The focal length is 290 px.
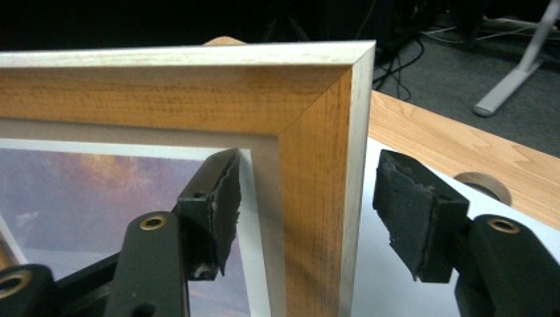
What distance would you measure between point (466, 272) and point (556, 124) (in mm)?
1426

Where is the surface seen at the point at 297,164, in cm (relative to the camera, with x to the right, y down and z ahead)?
(0.6, 0.2, 9.2)

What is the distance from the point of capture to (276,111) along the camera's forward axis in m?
0.089

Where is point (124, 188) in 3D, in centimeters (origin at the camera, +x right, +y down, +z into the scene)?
(-8.1, 1.6, 14.9)

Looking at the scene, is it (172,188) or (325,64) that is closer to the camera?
(325,64)

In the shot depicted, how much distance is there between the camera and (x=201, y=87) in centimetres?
9.4

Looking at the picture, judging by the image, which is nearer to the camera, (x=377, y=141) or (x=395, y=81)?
(x=377, y=141)

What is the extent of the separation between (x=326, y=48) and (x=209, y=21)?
141.0 cm

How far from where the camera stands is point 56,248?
19.1 cm

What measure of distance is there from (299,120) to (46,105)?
0.371ft

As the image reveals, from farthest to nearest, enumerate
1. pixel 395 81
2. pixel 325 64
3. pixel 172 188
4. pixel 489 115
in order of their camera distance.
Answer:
pixel 395 81 → pixel 489 115 → pixel 172 188 → pixel 325 64

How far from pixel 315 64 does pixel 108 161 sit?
0.372 feet

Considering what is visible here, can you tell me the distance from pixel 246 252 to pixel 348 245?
48 millimetres

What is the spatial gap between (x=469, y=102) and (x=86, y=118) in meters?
1.437

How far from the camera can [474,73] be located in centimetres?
135.2

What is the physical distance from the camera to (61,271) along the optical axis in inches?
7.65

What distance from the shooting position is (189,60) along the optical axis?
8.9cm

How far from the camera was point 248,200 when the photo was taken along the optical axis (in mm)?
111

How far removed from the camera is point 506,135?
3.530ft

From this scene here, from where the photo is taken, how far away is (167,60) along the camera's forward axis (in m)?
0.092

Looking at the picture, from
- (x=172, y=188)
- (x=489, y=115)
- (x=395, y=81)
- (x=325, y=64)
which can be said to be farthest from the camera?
(x=395, y=81)

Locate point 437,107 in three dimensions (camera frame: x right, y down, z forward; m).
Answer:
(0.683, -0.218, 1.232)
